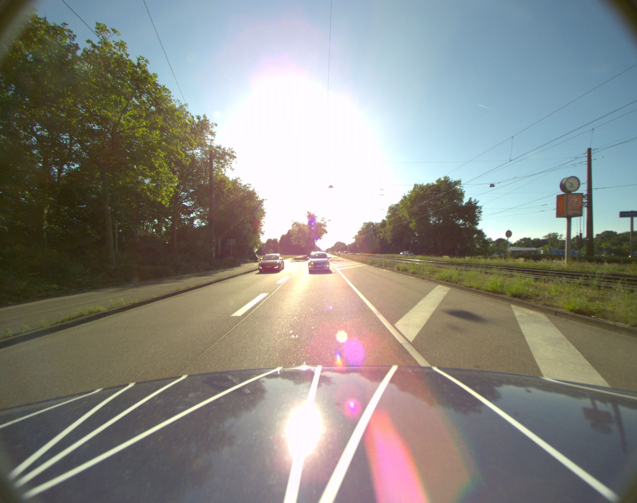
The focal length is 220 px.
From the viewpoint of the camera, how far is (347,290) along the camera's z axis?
28.4ft

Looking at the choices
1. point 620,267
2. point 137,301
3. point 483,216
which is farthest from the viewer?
point 483,216

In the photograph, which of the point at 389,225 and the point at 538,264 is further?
the point at 389,225

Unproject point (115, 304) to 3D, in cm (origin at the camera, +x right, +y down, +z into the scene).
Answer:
(-677, 166, 742)

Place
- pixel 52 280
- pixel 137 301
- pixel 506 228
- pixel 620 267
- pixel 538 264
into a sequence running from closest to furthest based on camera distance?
pixel 137 301 < pixel 52 280 < pixel 620 267 < pixel 538 264 < pixel 506 228

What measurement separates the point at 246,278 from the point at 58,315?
898 cm

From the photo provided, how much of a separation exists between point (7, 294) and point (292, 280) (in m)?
10.1

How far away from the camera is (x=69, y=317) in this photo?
234 inches

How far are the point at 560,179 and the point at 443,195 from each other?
42473mm

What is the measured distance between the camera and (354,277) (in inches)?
488

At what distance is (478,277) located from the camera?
29.6ft

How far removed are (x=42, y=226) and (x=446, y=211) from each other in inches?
2249

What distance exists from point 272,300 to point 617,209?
30591mm

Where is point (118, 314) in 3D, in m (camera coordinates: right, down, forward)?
(-5.73, 1.72, 6.37)

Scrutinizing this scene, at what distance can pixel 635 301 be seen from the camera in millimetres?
4650

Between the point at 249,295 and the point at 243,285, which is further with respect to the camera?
the point at 243,285

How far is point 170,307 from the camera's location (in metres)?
7.49

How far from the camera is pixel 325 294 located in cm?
862

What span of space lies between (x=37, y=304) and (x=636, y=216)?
39133 millimetres

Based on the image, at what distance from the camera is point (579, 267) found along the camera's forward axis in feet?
39.1

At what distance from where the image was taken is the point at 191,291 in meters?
10.0

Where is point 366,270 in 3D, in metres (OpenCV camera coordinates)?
(3.42, 1.19, 16.48)

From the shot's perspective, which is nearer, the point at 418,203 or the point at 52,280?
the point at 52,280
